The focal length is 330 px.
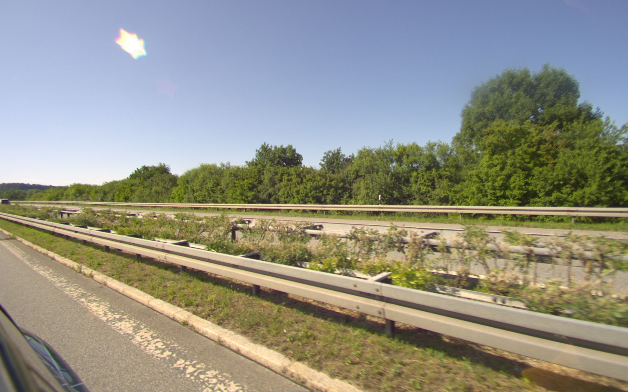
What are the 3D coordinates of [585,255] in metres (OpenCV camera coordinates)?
(2.38, 0.51, 2.81)

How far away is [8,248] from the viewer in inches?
410

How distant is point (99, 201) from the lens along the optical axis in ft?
187

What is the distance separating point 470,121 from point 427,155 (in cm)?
1149

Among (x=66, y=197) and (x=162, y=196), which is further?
(x=66, y=197)

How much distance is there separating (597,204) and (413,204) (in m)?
8.10

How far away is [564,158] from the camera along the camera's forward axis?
45.3ft

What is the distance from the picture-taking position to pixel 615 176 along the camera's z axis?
1339 centimetres

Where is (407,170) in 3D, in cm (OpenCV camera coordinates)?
(587, -141, 1943)

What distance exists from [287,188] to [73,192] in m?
65.7

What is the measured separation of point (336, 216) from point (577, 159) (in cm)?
1309

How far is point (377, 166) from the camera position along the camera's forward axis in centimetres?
2119

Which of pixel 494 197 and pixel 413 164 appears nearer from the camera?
pixel 494 197

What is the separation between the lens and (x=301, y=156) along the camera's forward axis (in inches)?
1844

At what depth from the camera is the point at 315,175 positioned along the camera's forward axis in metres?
24.6

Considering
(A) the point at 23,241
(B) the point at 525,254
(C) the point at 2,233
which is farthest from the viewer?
(C) the point at 2,233

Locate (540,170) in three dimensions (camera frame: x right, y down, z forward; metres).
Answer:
(10.75, -1.12, 15.17)

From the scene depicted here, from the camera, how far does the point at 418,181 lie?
734 inches

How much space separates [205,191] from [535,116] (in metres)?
29.3

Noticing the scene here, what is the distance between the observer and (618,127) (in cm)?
1386

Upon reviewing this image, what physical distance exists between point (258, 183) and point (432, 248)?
25.8 m

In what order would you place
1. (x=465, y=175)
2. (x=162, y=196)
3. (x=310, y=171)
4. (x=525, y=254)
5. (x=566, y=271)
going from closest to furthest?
(x=566, y=271) → (x=525, y=254) → (x=465, y=175) → (x=310, y=171) → (x=162, y=196)

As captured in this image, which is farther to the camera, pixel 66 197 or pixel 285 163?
pixel 66 197
